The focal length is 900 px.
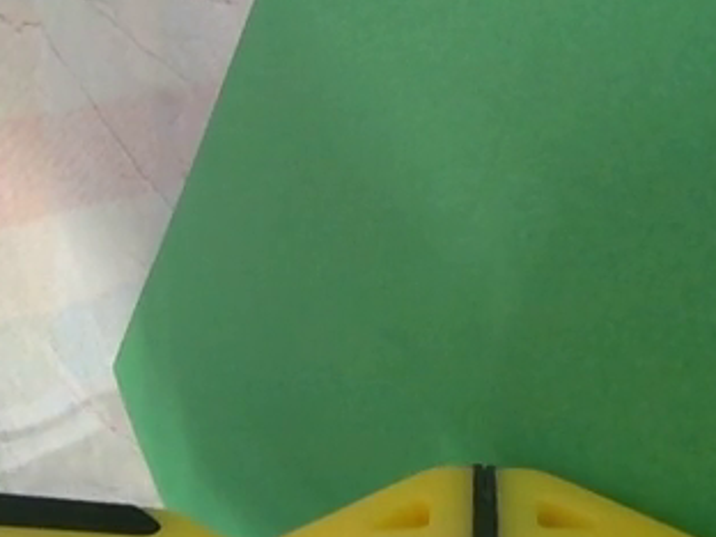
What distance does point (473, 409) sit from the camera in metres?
0.11

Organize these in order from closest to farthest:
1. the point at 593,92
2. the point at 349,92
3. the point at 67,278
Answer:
the point at 593,92
the point at 349,92
the point at 67,278

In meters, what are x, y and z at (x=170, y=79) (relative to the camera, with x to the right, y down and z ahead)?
(-0.030, -0.031, 0.149)

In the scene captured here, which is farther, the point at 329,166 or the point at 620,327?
the point at 329,166

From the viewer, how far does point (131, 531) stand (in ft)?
0.40

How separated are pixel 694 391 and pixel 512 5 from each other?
4.1cm

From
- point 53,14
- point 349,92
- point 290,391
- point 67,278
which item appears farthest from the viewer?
point 67,278

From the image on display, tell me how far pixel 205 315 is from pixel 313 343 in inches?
1.19

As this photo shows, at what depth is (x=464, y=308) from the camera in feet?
0.34

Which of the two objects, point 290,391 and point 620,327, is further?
point 290,391

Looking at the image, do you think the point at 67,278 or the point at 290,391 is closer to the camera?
the point at 290,391

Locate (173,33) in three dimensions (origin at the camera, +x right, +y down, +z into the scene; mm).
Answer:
(-29, -37, 144)

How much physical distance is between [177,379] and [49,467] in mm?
124

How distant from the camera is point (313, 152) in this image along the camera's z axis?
118 mm

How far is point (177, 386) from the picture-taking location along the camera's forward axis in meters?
0.17

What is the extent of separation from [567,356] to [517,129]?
0.078 ft

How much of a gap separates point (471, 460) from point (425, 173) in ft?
0.11

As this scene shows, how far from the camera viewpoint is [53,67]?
0.19 m

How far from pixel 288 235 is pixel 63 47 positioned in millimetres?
80

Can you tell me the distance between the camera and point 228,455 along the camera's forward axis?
161 mm

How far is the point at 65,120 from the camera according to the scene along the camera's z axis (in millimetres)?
190

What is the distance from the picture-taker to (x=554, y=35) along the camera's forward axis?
83 mm

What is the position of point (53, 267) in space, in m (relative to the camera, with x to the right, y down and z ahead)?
(-0.070, -0.001, 0.222)
